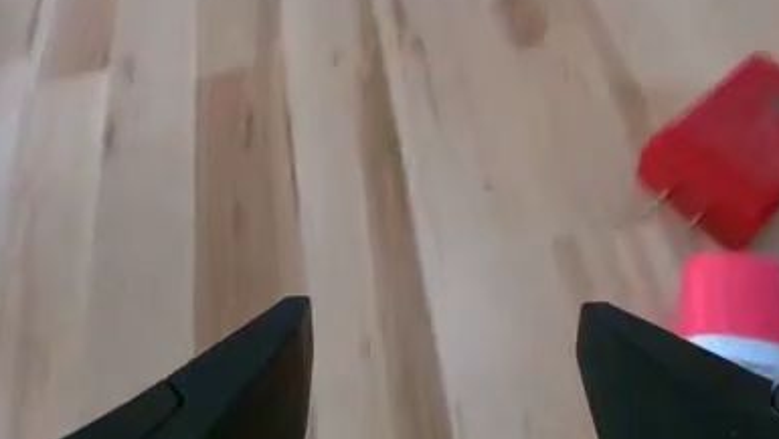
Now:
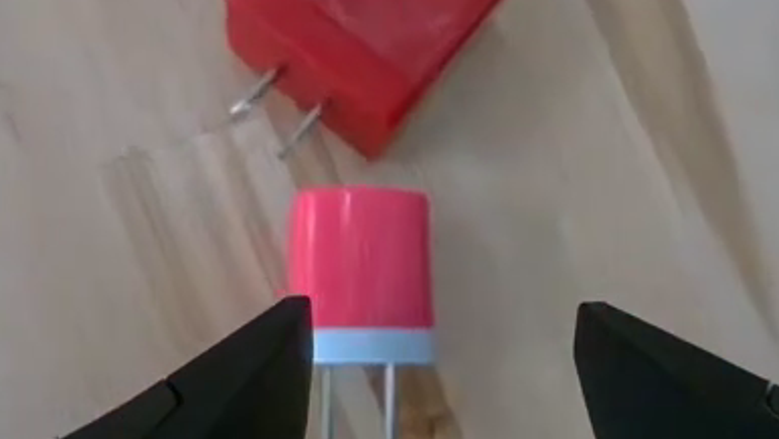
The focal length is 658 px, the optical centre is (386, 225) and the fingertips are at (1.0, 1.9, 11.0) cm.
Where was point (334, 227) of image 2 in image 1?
[719, 278]
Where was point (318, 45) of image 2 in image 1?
[704, 173]
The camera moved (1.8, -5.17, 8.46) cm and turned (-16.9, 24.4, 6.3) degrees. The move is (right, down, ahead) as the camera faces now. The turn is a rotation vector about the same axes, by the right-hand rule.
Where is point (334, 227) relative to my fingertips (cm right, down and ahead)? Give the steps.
In image 1: (719, 278)
Lens distortion: small
Without the rotation = (719, 278) rotated by (16.9, -24.4, -6.3) degrees = (410, 65)
Shift in y = 65 - 227 = -162 px
Pixels from centre = 65 - 225 = -160 px
Depth = (focal length * move down - pixels from centre * move ahead) / shift = (658 * (-5.17) - (-160) * 8.46) / (-162) = (-3401.86 - (-1353.6)) / (-162) = -2048.26 / (-162) = 12.6 cm
Right of the camera = (x - centre x) * depth / focal length = (334 - 386) * 12.6 / 658 = -1.0 cm
Down from the camera = (y - centre y) * depth / focal length = (227 - 225) * 12.6 / 658 = 0.0 cm
Offset = (right, down, depth) - fingertips = (-1.0, 0.0, 12.6) - (1.0, 1.9, 11.0) = (-2.0, -1.9, 1.6) cm
If I closed now, would that point be between the fingertips? no
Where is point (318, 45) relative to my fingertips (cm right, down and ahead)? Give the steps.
In image 1: (704, 173)
Lens distortion: small
Without the rotation = (704, 173) rotated by (16.9, -24.4, -6.3) degrees = (394, -39)
Shift in y = -39 - 45 = -84 px
Pixels from centre = -39 - 225 = -264 px
Depth = (focal length * move down - pixels from centre * move ahead) / shift = (658 * (-5.17) - (-264) * 8.46) / (-84) = (-3401.86 - (-2233.44)) / (-84) = -1168.42 / (-84) = 13.9 cm
Right of the camera = (x - centre x) * depth / focal length = (318 - 386) * 13.9 / 658 = -1.4 cm
Down from the camera = (y - centre y) * depth / focal length = (45 - 225) * 13.9 / 658 = -3.8 cm
Offset = (right, down, depth) - fingertips = (-1.4, -3.8, 13.9) - (1.0, 1.9, 11.0) = (-2.4, -5.7, 2.9) cm
If I closed now, would that point be between the fingertips? no
